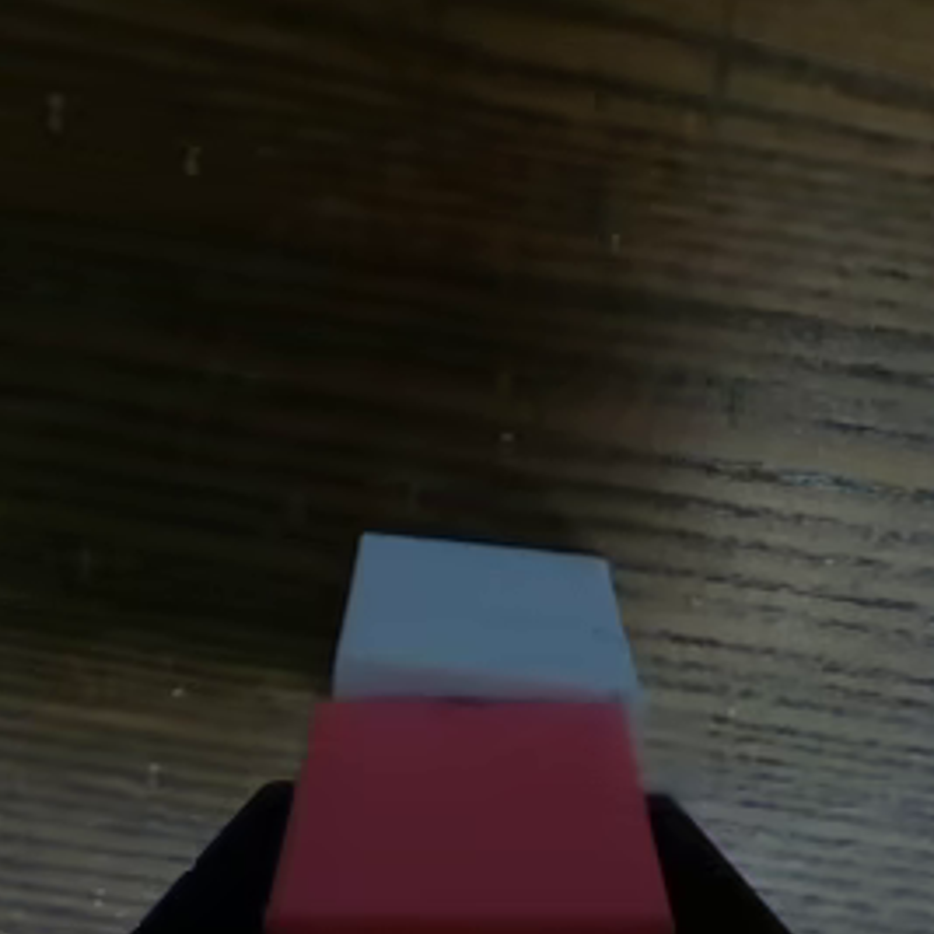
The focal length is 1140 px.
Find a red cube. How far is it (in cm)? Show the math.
Position in the image: (470, 907)
Edges: (274, 883), (662, 883)
Span in pixels = 662 - 274 = 388 px
Real span ≈ 2.7 cm
Distance from the camera = focal length · real span / span in pixels = 1140 · 2.7 / 388 = 7.9 cm
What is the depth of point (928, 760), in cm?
12.7
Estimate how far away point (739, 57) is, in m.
0.10
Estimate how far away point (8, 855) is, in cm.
13.1
